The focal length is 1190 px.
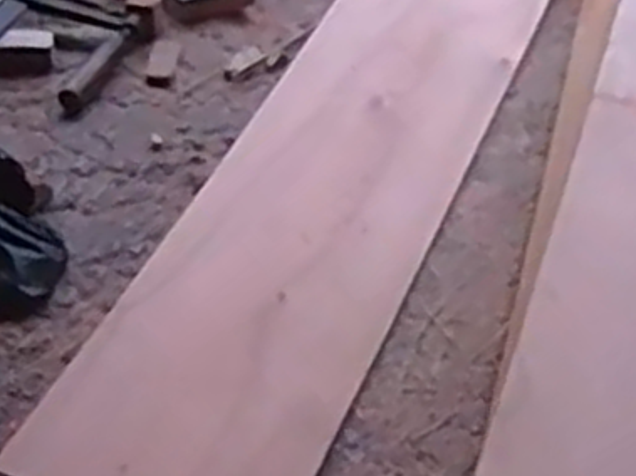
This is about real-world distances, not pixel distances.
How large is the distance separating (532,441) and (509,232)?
1.143 ft

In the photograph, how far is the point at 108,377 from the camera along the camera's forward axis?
932mm

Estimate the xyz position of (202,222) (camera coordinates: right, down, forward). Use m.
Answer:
(-0.106, -0.014, 1.081)

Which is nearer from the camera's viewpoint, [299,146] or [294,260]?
[294,260]

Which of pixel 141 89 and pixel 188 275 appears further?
pixel 141 89

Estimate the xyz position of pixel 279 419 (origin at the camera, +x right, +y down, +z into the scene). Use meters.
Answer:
(-0.030, 0.140, 0.904)

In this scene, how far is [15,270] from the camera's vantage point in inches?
39.36

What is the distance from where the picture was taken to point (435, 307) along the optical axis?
101.1cm

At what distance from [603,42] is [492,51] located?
16.1 cm

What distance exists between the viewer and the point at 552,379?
799mm

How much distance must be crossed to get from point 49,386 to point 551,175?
0.46 meters

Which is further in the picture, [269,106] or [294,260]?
[269,106]

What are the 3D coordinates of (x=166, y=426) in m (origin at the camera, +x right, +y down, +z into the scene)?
(-0.115, 0.144, 0.889)

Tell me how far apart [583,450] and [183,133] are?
597 millimetres

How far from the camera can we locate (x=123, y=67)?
128.5cm

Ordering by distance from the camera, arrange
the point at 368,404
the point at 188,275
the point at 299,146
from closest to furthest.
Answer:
the point at 368,404 → the point at 188,275 → the point at 299,146

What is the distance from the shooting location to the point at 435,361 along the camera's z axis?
961 mm

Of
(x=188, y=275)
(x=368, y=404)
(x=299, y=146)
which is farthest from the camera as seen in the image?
(x=299, y=146)

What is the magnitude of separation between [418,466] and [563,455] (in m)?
0.16

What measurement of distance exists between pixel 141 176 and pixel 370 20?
0.34m

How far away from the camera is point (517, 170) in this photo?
1160 millimetres

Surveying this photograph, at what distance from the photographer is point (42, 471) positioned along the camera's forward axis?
851 millimetres

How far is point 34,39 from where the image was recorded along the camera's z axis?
130.7 cm
